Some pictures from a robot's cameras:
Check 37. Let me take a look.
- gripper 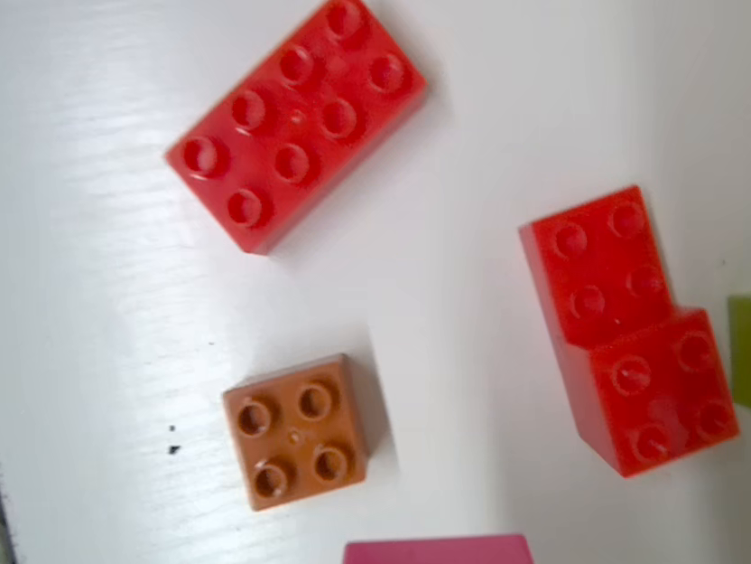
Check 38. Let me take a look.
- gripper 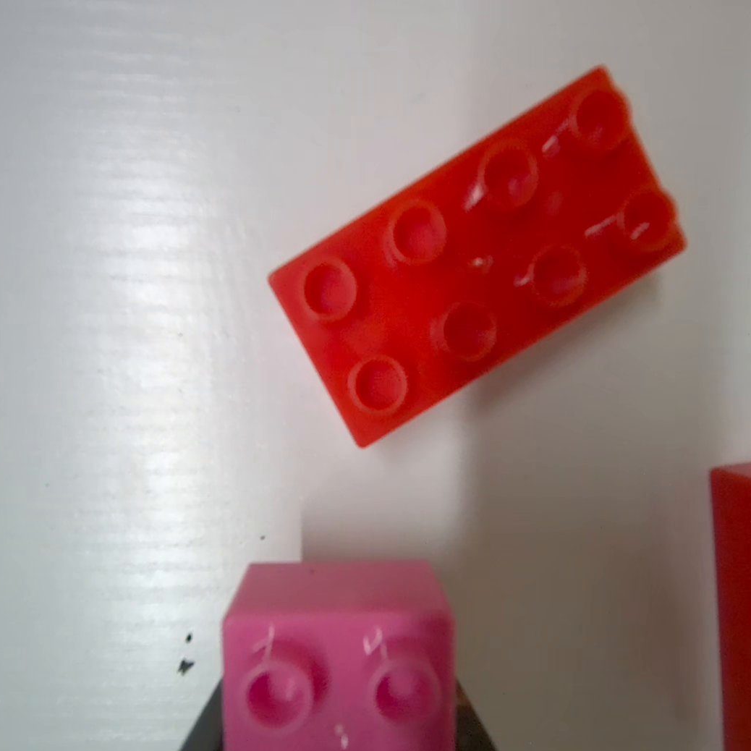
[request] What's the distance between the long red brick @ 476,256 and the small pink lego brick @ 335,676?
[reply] Best guess: 64 mm.
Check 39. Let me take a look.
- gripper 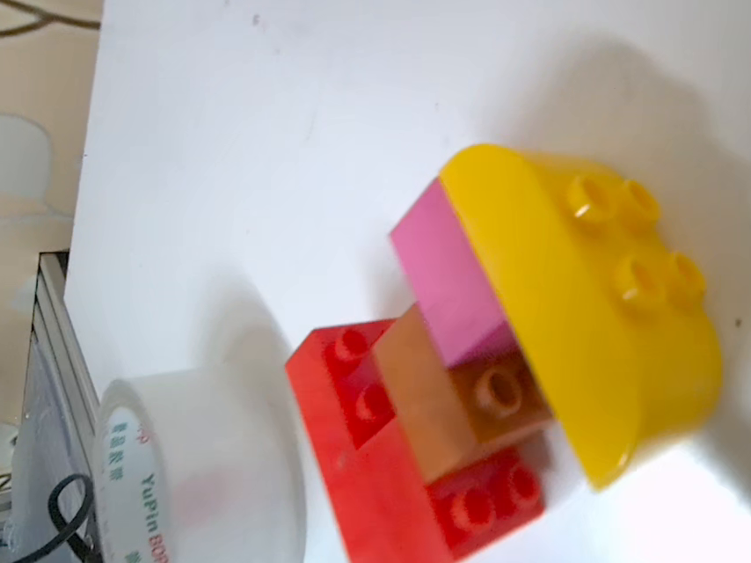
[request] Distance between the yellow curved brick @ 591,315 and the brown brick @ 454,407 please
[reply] Just about 34 mm.
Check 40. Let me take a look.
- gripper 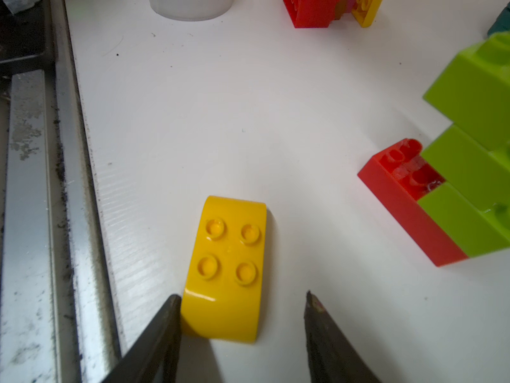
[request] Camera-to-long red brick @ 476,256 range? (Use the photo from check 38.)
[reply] 79 mm.
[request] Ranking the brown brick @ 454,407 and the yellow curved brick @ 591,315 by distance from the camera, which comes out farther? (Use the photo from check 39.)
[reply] It's the brown brick.
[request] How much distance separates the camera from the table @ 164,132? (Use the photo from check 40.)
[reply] Maybe 152 mm.
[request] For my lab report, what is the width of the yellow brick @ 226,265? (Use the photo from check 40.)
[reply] It measures about 32 mm.
